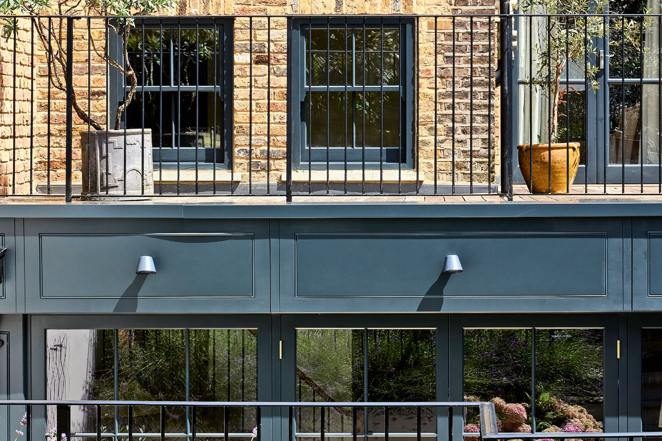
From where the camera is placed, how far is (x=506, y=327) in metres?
5.92

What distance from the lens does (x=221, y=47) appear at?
25.7ft

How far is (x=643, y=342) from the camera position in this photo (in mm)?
5846

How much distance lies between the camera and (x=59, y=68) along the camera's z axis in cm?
765

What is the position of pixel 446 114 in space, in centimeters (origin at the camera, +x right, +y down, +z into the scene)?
(79, -73, 757)

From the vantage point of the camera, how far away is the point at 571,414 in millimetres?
5906

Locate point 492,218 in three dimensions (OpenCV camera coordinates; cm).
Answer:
(84, -1, 570)

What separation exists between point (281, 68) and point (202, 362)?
8.03 ft

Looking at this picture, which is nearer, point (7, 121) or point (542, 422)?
point (542, 422)

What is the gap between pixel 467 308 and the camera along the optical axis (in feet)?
18.8

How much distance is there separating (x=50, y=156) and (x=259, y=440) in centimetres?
249

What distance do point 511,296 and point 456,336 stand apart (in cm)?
42

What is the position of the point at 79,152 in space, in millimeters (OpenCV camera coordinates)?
(-1723, -467, 7883)

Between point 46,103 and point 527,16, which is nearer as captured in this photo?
point 527,16

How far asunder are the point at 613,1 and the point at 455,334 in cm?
335

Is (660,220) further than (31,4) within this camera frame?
No

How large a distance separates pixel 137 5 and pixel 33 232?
1.58m

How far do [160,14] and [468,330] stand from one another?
130 inches

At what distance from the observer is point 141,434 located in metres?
6.25

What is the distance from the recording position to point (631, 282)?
18.5ft

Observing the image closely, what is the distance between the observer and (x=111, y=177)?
6.47 meters
